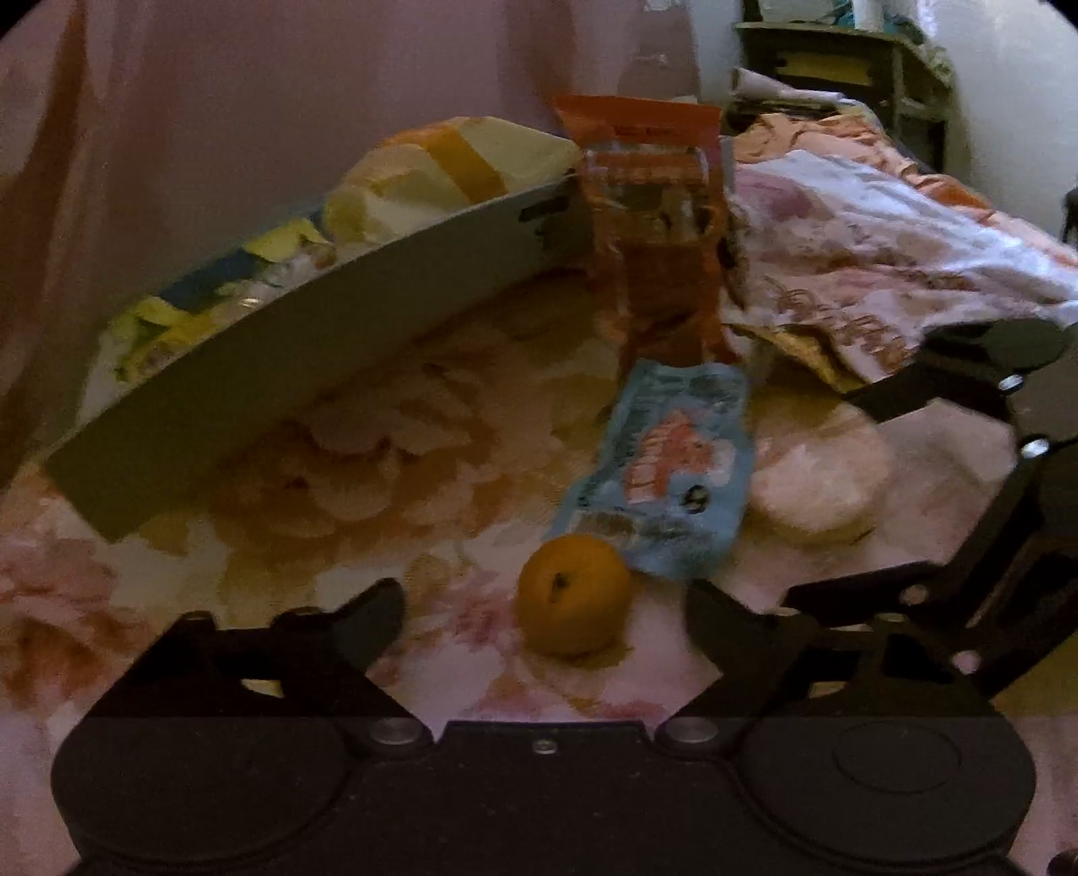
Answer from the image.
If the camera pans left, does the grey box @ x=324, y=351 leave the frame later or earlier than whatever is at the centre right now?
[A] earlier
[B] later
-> [B]
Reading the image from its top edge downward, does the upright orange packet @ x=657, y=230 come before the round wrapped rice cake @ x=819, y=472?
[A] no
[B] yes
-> [B]
